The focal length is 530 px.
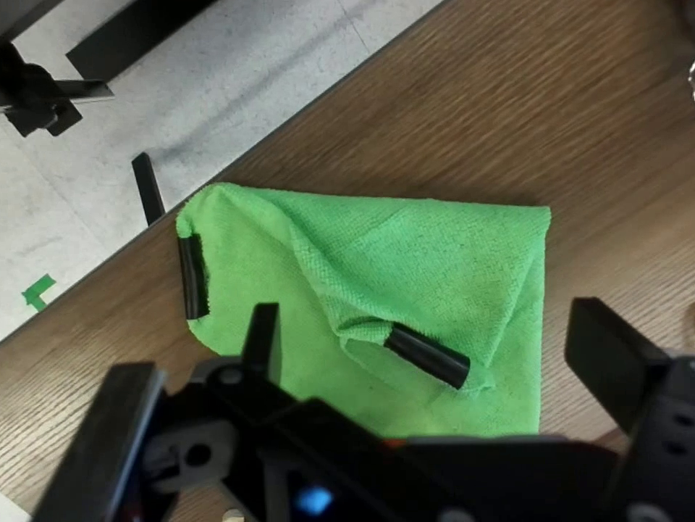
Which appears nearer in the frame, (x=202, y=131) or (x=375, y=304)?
(x=375, y=304)

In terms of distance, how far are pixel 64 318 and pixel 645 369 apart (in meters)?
0.296

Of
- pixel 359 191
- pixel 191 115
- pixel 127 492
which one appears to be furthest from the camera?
pixel 191 115

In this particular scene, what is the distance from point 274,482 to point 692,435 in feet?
0.233

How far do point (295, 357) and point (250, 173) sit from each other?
113 mm

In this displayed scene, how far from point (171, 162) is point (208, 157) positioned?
0.067m

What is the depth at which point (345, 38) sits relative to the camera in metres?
0.914

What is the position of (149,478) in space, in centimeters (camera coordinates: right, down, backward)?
(-3.7, 4.1, -9.9)

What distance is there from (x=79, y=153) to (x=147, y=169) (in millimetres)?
130

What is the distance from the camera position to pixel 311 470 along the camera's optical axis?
0.272 feet

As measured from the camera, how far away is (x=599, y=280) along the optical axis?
31.7cm

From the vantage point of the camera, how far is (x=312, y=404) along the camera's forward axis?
0.316 feet

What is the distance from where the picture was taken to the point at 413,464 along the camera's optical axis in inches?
3.09

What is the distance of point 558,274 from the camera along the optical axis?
31.4cm

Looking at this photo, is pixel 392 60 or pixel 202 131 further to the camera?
pixel 202 131

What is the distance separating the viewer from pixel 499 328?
0.303 m

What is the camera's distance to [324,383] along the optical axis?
0.327 m

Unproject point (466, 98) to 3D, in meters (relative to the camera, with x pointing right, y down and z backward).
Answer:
(0.062, -0.084, -0.278)

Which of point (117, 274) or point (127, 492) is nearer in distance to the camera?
point (127, 492)

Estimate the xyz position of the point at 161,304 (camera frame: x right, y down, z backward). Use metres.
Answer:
(-0.108, 0.026, -0.307)

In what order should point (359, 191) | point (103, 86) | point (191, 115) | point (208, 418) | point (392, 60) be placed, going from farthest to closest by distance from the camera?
point (191, 115) → point (103, 86) → point (359, 191) → point (392, 60) → point (208, 418)

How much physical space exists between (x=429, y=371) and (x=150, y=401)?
0.216 metres

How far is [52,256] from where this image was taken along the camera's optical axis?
39.85 inches
